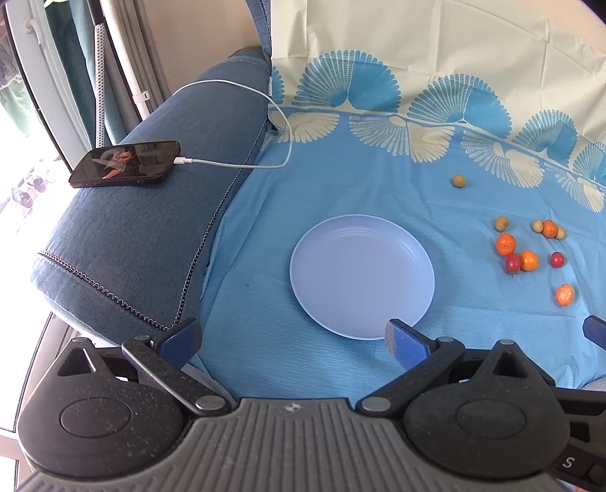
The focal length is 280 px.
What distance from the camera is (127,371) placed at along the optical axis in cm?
8.1

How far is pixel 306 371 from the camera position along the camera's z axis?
12.15 inches

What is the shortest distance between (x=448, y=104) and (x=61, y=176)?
4.173 feet

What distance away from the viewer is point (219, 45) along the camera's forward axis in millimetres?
704

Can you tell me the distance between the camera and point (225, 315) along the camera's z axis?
0.354 m

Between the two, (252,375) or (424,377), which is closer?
(424,377)

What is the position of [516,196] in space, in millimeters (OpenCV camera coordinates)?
(474, -122, 457)

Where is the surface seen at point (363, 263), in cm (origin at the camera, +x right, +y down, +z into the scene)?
(9.5, 1.5, 38.7)

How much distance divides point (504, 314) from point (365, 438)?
1.315 ft

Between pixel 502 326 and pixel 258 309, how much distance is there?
344mm

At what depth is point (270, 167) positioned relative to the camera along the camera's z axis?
522 millimetres

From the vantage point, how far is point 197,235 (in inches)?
14.50

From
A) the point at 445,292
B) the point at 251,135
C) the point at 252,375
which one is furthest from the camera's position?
the point at 251,135

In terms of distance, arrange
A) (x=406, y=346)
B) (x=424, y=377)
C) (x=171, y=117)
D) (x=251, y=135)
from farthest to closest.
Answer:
(x=251, y=135) > (x=171, y=117) > (x=406, y=346) > (x=424, y=377)

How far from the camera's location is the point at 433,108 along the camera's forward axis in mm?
555

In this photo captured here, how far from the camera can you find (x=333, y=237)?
0.409 metres

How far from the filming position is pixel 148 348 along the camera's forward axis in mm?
85

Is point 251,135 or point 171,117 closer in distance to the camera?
point 171,117

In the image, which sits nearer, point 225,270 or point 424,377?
point 424,377

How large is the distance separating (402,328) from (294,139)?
555mm

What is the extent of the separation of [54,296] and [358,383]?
0.344 metres

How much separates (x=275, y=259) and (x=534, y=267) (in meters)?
0.434

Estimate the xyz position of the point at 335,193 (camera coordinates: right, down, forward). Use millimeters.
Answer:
(68, -103, 476)
